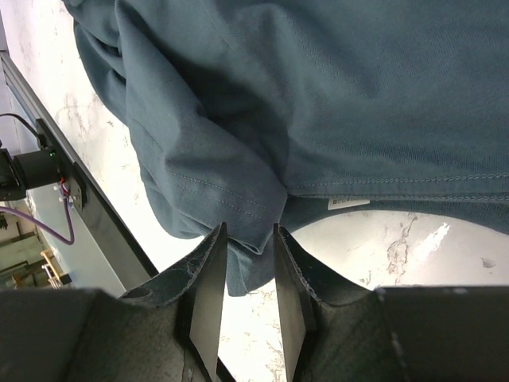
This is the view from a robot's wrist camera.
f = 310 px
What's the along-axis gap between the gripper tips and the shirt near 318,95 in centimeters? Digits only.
5

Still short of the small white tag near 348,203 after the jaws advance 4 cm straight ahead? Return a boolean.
False

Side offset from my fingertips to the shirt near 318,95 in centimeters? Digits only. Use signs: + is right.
3

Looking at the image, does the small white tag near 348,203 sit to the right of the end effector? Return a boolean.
True

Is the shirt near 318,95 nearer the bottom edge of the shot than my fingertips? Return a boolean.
False

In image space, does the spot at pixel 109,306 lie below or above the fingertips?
Below

